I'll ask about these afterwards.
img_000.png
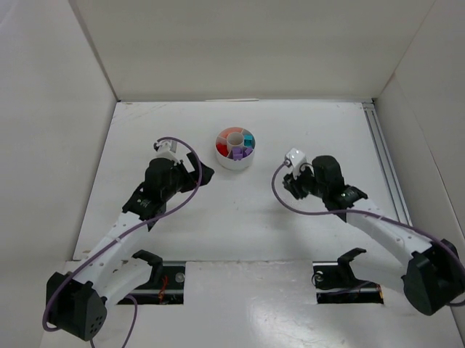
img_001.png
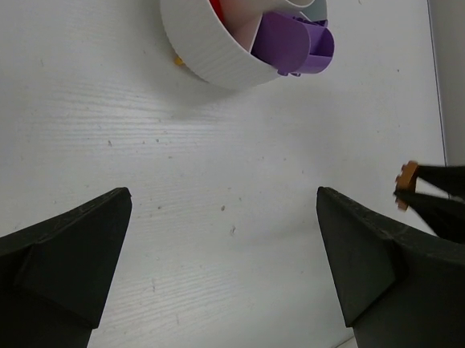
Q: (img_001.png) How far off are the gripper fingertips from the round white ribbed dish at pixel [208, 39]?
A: around 0.153 m
